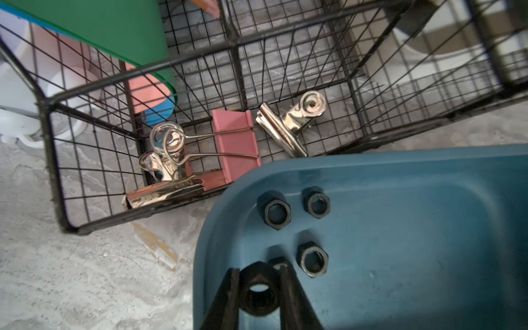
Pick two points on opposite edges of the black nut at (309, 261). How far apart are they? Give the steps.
True size ≈ 2.1 cm
Opposite edges: (302, 269), (322, 249)
Apparent size = √((322 − 302)² + (269 − 249)²) = 28 px
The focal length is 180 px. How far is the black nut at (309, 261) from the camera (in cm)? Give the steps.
Distance from the camera = focal length × true size / apparent size = 180 × 2.1 / 28 = 13.5 cm
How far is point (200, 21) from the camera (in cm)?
16.1
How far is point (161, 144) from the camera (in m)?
0.13
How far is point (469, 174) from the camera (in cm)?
14.6
